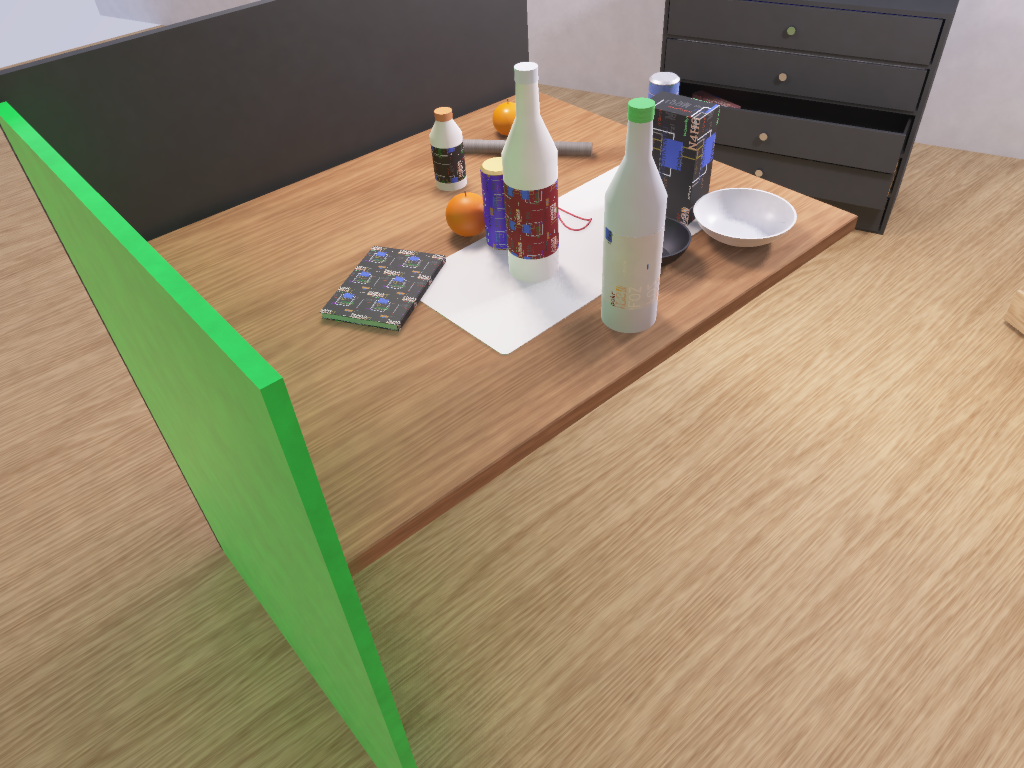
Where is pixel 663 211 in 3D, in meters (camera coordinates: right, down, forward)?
(0.184, -0.210, 0.929)

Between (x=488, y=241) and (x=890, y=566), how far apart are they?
1.142m

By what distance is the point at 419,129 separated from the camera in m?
1.555

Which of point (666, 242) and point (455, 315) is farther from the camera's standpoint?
point (666, 242)

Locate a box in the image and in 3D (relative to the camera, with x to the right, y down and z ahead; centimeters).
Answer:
[684, 150], at (26.0, -35.2, 115.2)

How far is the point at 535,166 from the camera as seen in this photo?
1.008 metres

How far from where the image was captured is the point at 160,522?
6.044 ft

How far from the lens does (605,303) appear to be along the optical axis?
1.029 m

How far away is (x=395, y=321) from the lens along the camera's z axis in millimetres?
1061

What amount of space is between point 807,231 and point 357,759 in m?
1.212

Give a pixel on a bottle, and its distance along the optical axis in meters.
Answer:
(530,185), 1.026 meters

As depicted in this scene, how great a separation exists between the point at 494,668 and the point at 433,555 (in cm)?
30.8

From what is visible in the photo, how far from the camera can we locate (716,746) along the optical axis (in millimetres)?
1390

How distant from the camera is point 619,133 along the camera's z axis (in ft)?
4.887

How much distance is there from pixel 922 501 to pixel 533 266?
1.211 metres

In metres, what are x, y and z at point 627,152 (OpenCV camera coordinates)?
(0.135, -0.270, 0.893)

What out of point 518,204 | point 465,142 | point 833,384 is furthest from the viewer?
point 833,384

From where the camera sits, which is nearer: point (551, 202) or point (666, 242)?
point (551, 202)

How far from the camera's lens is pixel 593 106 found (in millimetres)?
3497
